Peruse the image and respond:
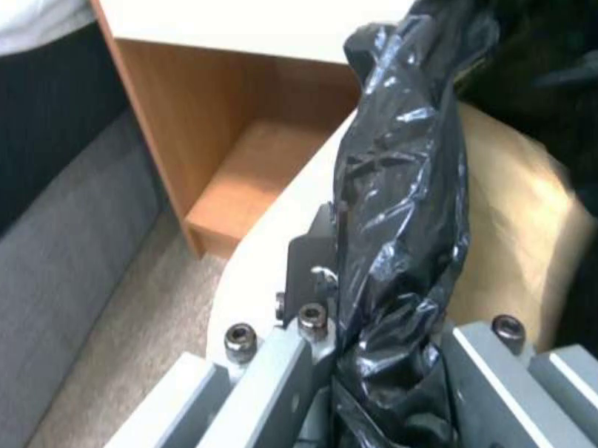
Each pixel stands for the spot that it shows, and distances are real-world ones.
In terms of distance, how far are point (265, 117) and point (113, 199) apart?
25.6 cm

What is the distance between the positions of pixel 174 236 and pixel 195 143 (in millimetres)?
148

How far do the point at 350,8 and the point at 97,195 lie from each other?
397 mm

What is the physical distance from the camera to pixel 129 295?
0.549 m

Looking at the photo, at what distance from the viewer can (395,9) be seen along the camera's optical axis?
0.797 feet

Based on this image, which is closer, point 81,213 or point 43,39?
point 43,39

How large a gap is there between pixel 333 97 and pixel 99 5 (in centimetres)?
36.9

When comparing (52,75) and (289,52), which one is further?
(52,75)

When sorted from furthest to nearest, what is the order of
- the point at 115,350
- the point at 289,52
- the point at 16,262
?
the point at 115,350 > the point at 16,262 > the point at 289,52

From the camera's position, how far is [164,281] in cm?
55.3

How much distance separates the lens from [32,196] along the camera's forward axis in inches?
15.05

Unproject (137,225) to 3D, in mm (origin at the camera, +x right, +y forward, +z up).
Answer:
(-259, 575, -1)

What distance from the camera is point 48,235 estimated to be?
419 millimetres

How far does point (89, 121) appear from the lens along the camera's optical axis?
16.82 inches

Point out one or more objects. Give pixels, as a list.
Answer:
- black bag (397, 203)

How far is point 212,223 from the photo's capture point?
505mm

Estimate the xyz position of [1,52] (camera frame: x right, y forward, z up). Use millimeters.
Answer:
(-257, 306, 111)

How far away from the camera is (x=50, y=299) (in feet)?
1.430
